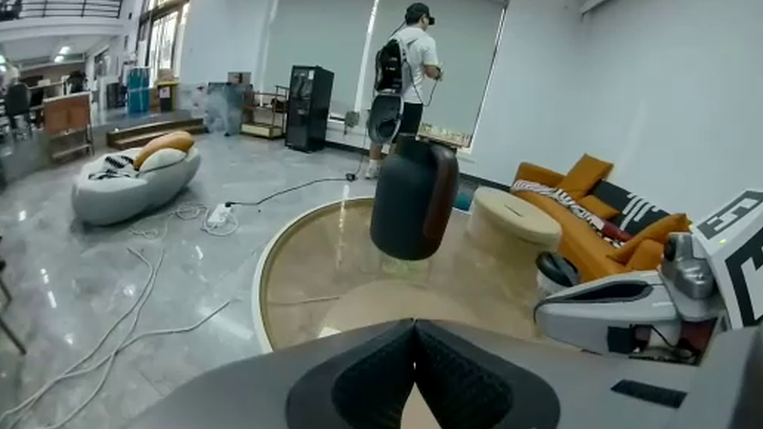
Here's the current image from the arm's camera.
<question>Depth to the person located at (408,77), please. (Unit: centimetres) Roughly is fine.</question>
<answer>172 cm</answer>
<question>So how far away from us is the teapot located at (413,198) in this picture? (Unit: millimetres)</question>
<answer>314 mm</answer>
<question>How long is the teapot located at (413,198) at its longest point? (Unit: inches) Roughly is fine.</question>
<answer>7 in</answer>
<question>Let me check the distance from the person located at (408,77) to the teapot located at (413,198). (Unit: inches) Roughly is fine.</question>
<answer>71 in</answer>
